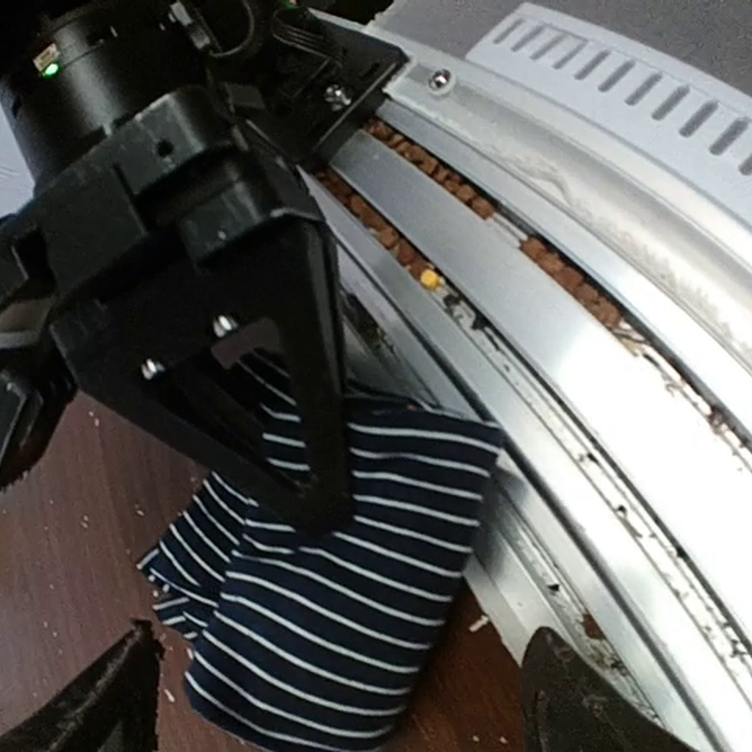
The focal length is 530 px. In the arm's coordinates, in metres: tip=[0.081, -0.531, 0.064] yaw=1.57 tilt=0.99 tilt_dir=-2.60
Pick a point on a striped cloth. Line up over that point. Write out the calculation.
Striped cloth: at (314, 633)
Where the gripper would land: (427, 642)
Error right in the picture ≈ -0.023 m
Error up in the picture ≈ 0.003 m
Picture right, in the arm's axes = (cos(yaw), sin(yaw)) = (cos(1.57), sin(1.57)) = (0.001, 1.000)
Picture up, in the arm's axes = (-sin(yaw), cos(yaw)) = (-1.000, 0.001)
Move = error right * picture right + error up * picture up = -0.023 * (0.001, 1.000) + 0.003 * (-1.000, 0.001) = (-0.003, -0.023) m
Goal = tip + move = (0.081, -0.531) + (-0.003, -0.023) = (0.078, -0.554) m
Length of the move = sqrt((-0.003)^2 + (-0.023)^2) = 0.023 m
Lined up before moving (within 0.02 m)? 0.023 >= 0.02, so no
